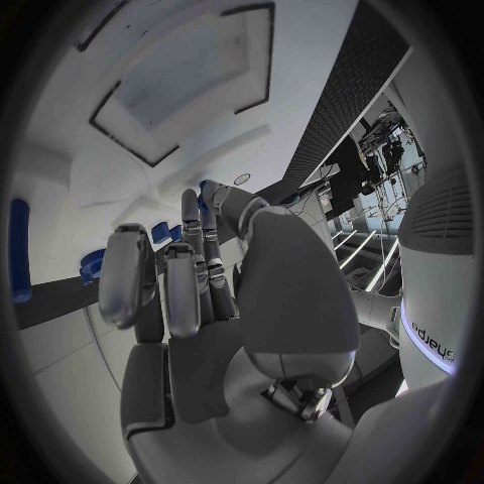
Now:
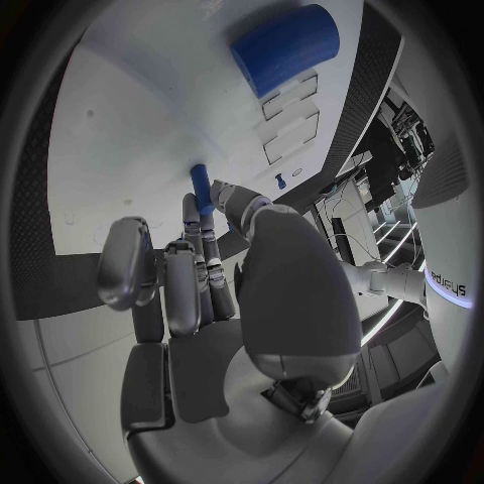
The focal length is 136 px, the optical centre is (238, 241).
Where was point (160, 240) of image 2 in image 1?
[61, 271]
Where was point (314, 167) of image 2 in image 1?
[271, 175]
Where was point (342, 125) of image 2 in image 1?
[320, 114]
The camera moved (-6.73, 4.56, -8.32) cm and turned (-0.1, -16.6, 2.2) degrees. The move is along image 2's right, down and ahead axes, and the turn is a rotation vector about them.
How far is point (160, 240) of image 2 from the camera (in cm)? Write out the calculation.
Same point in image 1: (61, 271)
Lens distortion: too large to triangulate
Estimated depth ≈ 24.6 cm
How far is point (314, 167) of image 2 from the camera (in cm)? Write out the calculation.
Same point in image 1: (271, 175)
Lens distortion: too large to triangulate
Estimated depth ≈ 26.1 cm
